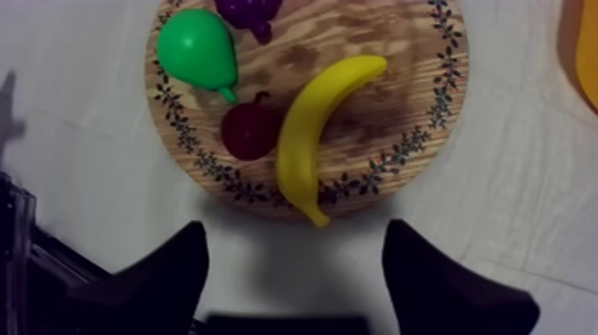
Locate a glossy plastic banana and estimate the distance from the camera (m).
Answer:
(307, 134), 0.265 m

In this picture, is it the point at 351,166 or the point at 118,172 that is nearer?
the point at 351,166

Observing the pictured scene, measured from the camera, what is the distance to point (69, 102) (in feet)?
1.066

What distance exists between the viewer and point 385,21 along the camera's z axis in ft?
0.961

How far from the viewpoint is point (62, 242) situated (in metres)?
0.330

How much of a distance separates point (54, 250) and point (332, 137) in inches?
14.10

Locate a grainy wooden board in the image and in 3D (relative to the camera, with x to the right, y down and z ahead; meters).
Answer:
(402, 98), at (0.082, -0.061, 0.290)

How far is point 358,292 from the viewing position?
0.992 feet

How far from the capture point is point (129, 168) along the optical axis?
31.9 cm

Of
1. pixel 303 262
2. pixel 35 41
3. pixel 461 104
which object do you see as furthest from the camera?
pixel 35 41

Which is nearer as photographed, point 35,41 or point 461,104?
point 461,104

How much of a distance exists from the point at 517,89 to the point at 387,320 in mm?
256

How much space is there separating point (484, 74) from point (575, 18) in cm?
15.7

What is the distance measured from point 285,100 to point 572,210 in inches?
12.46

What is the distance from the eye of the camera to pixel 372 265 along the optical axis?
0.986 ft

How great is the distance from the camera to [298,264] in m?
0.306

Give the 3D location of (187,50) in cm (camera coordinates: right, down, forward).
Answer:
(-9.8, -9.5, 25.6)

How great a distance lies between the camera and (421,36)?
286 mm

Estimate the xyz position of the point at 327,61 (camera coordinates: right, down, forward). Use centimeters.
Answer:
(1.6, -9.5, 29.9)
